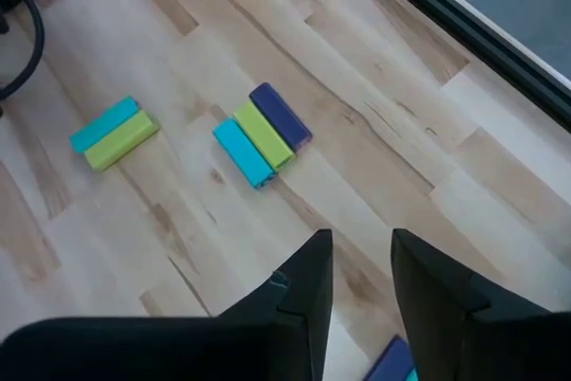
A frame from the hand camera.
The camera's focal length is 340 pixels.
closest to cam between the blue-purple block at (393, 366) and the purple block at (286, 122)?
The blue-purple block
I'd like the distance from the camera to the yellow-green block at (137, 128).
13.8 inches
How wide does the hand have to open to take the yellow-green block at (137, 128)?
1.0 inches
